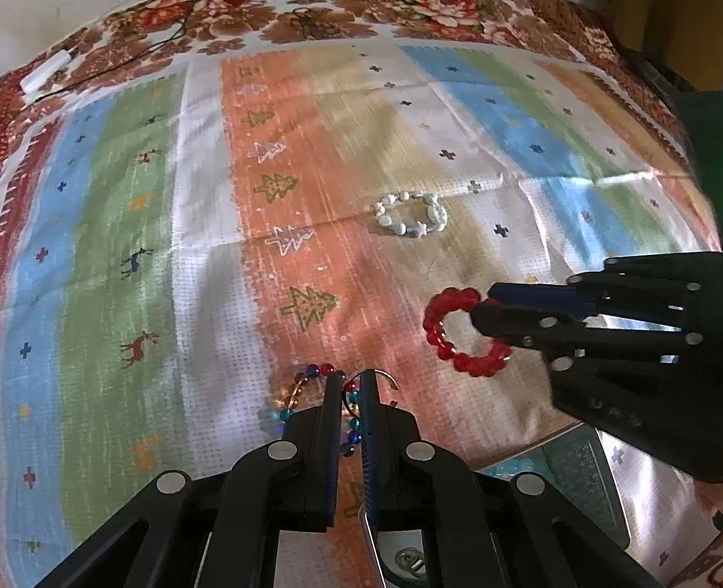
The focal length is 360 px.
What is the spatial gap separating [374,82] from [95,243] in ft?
1.361

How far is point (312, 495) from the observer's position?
0.068 metres

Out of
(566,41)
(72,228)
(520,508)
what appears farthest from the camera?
(566,41)

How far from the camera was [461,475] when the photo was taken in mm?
68

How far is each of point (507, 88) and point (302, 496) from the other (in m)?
0.638

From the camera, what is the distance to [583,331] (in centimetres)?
11.5

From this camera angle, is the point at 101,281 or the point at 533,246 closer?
the point at 101,281

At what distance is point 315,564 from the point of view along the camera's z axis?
0.171 metres

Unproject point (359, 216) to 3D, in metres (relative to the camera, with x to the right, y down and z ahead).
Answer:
(-0.002, -0.070, 0.315)

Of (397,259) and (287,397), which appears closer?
(287,397)

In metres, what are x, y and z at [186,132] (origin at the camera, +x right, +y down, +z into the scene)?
(-0.212, -0.199, 0.365)

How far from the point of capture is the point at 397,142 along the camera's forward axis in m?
0.372

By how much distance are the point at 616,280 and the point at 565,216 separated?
0.810 ft

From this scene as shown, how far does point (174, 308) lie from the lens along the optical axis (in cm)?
25.2

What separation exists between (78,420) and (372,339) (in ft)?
0.787

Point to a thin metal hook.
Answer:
[378, 376]

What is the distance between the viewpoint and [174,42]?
50.8 cm

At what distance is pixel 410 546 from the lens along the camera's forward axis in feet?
0.599
